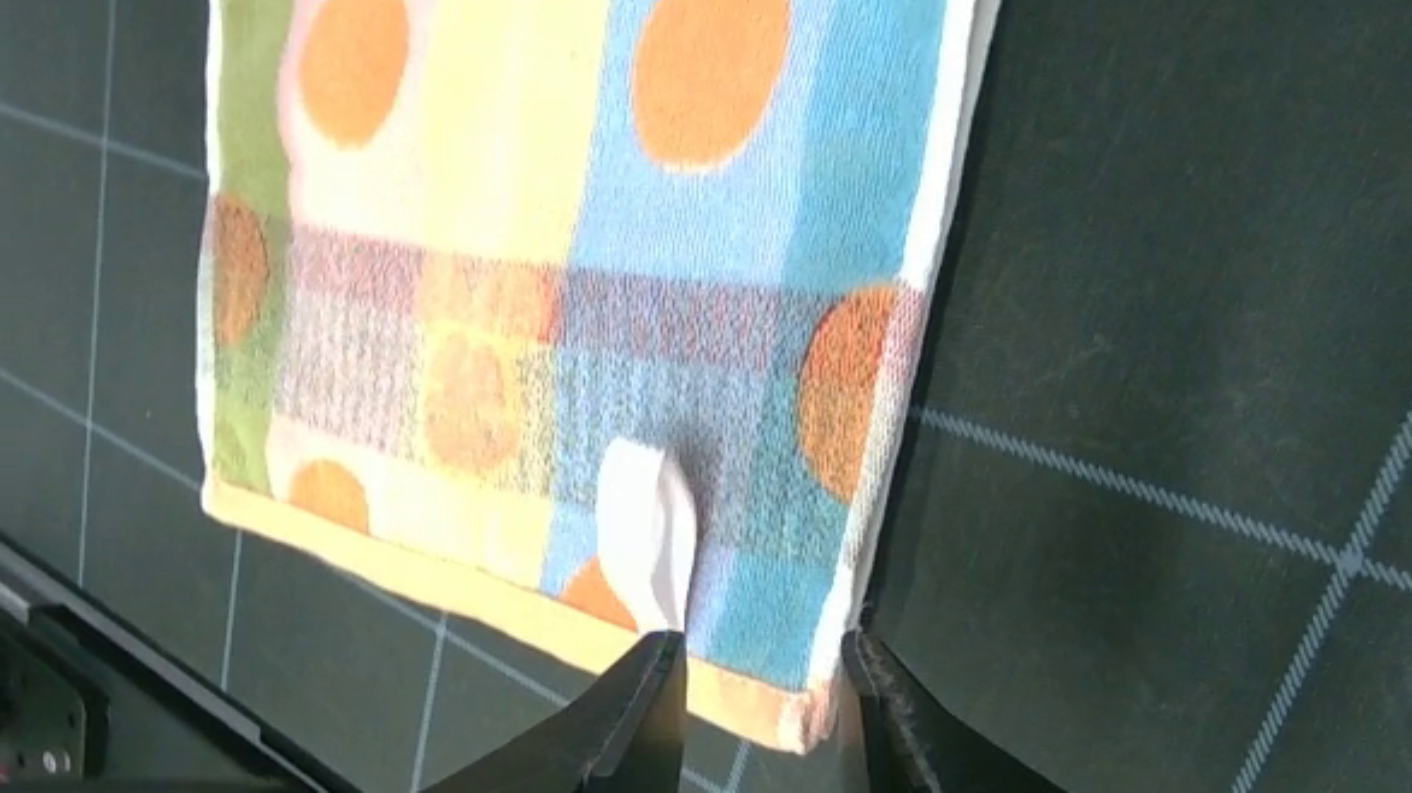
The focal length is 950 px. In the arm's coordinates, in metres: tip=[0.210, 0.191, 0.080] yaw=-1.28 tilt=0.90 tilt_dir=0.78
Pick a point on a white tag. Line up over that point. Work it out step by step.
White tag: pixel (642, 531)
Where the gripper would land: (923, 595)
Gap right in the picture ≈ -0.061 m
Gap up in the picture ≈ 0.013 m
Picture right, in the arm's axes = (cos(yaw), sin(yaw)) = (cos(-1.28), sin(-1.28)) = (0.287, -0.958)
Picture up, in the arm's axes = (-sin(yaw), cos(yaw)) = (0.958, 0.287)
Move = gap right × picture right + gap up × picture up = -0.061 × (0.287, -0.958) + 0.013 × (0.958, 0.287) = (-0.005, 0.062) m
Goal = tip + move = (0.210, 0.191) + (-0.005, 0.062) = (0.205, 0.253) m
Distance to move = √((-0.005)² + 0.062²) = 0.062 m
Lined up before moving (within 0.02 m)? 0.062 ≥ 0.02, so no
